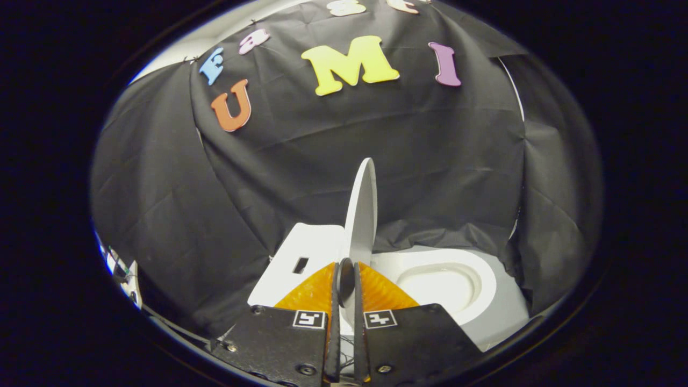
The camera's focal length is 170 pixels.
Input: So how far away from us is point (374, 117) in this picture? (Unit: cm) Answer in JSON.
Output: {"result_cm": 60.2}
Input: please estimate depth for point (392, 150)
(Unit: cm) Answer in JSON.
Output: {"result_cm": 67.2}
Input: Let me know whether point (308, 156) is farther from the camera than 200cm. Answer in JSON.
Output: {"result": false}
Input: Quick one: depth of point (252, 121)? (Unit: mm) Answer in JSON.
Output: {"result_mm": 700}
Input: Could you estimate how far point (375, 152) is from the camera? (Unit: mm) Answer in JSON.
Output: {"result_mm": 690}
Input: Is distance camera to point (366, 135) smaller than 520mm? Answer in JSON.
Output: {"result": false}
